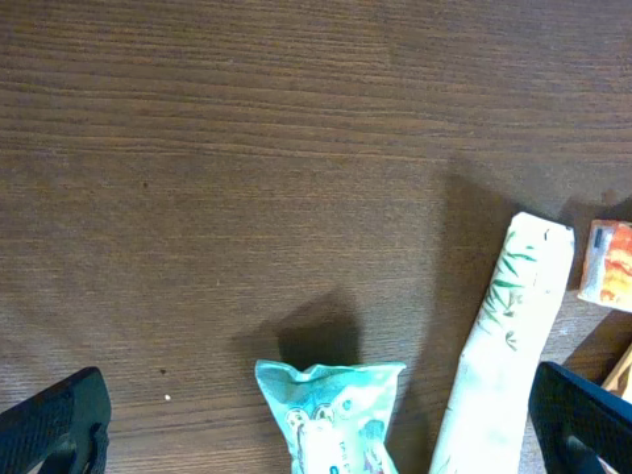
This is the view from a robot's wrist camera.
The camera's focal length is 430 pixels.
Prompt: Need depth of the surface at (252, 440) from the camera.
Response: 10.4 inches.

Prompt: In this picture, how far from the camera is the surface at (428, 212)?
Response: 10.1 inches.

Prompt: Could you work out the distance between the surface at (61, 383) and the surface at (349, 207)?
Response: 7.3 inches.

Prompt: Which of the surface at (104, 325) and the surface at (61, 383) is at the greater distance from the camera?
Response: The surface at (104, 325).

